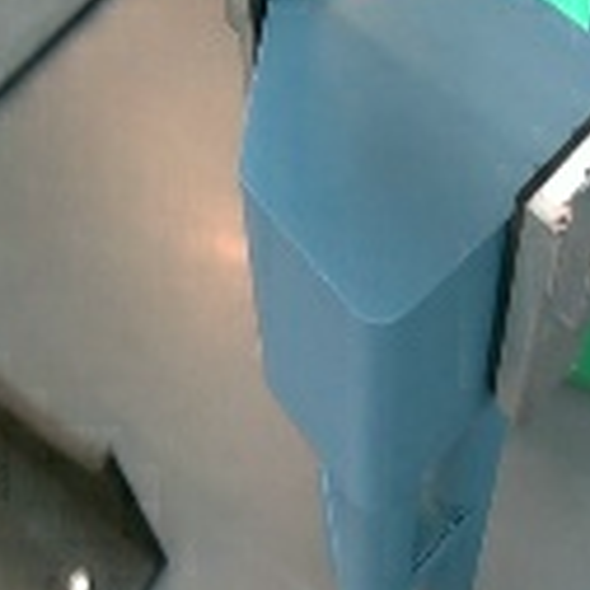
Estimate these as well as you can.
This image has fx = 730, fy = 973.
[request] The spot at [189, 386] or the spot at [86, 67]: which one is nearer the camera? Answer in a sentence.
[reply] Out of the spot at [189, 386] and the spot at [86, 67], closest to the camera is the spot at [189, 386].
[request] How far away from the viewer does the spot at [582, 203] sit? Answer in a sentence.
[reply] The camera sees the spot at [582, 203] at a depth of 10.2 centimeters.
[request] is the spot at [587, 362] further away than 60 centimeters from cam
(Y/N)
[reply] N
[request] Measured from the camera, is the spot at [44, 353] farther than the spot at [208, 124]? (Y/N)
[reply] N
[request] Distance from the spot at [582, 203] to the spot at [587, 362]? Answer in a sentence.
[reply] The estimated distance from the spot at [582, 203] to the spot at [587, 362] is 26.3 centimeters.
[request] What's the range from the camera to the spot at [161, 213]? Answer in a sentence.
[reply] Relative to the camera, the spot at [161, 213] sits at a depth of 45.9 centimeters.
